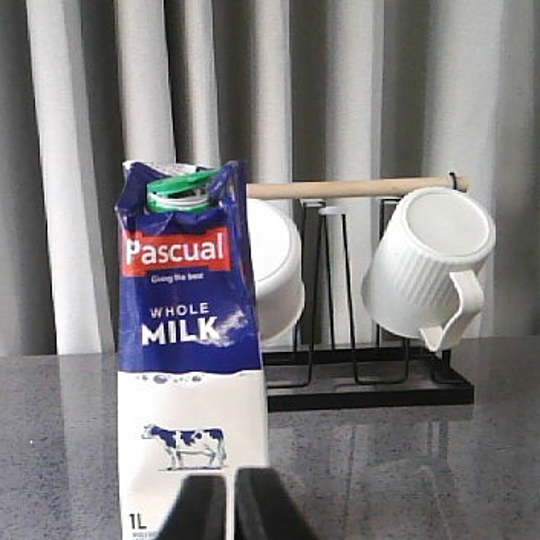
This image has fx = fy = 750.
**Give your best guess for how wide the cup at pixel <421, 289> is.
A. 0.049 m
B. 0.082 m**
B. 0.082 m

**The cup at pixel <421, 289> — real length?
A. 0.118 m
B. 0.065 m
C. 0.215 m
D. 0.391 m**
A. 0.118 m

